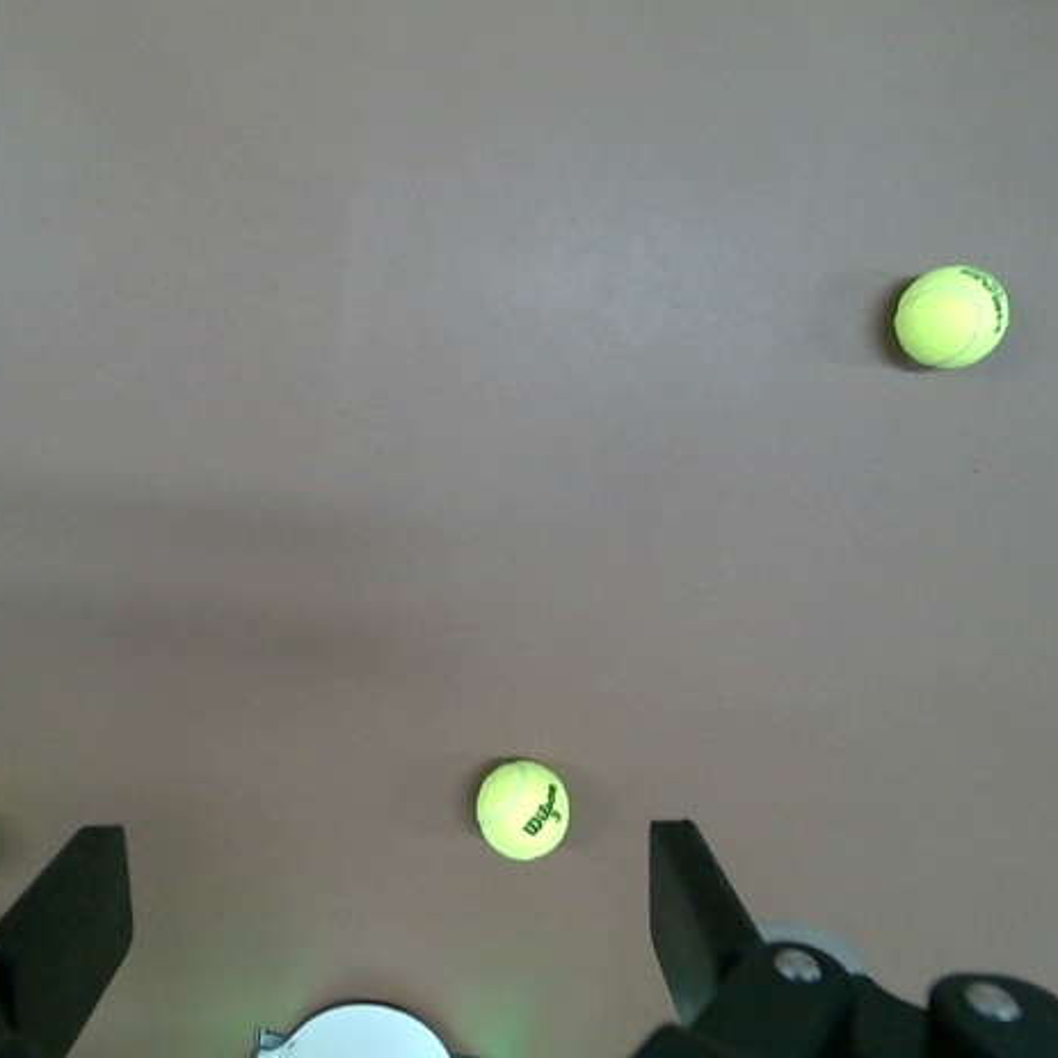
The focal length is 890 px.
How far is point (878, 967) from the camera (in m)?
0.71
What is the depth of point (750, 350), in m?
0.63
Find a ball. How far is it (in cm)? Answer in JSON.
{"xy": [954, 316], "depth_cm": 57.0}
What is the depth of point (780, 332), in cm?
62.7
